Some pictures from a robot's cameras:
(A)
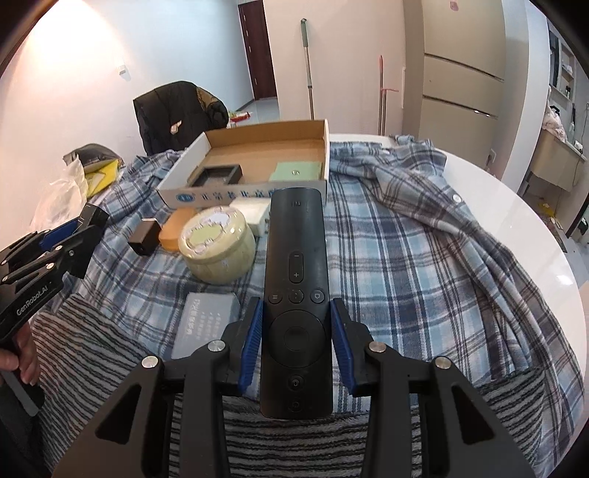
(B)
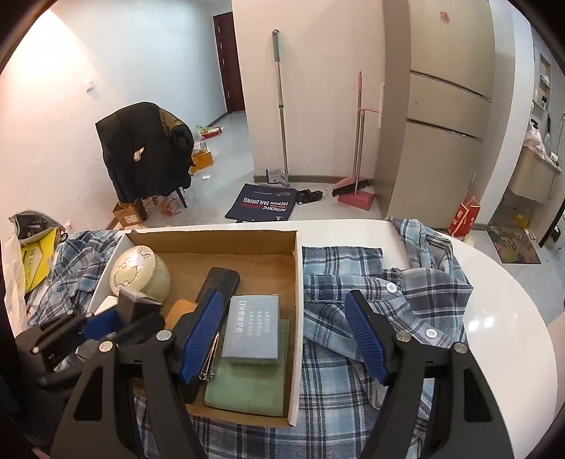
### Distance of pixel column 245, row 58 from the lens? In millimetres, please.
1054mm

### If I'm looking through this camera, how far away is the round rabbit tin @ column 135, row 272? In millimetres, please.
193mm

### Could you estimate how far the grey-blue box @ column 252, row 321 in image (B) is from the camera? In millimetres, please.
180mm

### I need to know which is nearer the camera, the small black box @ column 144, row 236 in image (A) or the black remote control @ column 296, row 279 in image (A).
The black remote control

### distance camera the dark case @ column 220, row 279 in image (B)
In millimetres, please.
222mm

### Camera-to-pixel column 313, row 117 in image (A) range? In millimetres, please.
1518mm

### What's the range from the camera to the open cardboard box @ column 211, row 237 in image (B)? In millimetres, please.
239mm

